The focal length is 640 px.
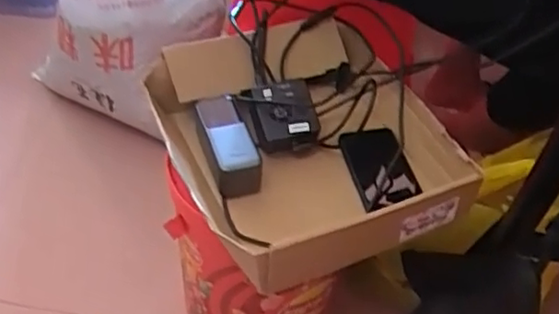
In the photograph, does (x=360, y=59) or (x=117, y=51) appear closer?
(x=360, y=59)

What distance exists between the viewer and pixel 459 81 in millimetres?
1245

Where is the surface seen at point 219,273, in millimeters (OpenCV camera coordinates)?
(-78, 153, 839)

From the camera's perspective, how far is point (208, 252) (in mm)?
821

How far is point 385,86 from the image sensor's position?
2.843ft

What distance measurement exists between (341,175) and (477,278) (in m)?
0.25

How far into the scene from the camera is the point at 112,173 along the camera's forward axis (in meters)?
1.32

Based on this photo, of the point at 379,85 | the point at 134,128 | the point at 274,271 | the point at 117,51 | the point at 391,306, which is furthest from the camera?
the point at 134,128

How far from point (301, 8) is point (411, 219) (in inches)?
14.79

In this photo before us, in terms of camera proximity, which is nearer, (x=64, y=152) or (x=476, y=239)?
(x=476, y=239)

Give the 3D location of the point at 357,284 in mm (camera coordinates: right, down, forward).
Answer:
(124, 201, 1016)

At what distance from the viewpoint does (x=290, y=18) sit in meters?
0.97

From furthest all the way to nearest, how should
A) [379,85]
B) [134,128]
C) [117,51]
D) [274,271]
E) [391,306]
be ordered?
[134,128] > [117,51] > [391,306] > [379,85] > [274,271]

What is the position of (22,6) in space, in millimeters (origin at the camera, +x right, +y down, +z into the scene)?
(-592, -346, 1477)

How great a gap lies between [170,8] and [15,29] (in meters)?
0.43

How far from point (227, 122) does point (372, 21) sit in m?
0.25

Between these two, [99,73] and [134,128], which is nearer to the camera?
[99,73]

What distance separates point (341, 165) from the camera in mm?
816

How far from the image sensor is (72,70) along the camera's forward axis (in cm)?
117.8

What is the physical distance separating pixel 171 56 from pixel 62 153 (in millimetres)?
640

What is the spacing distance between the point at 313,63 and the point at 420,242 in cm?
30.4

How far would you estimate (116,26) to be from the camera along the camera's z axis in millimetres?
1082

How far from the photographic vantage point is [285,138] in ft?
2.64
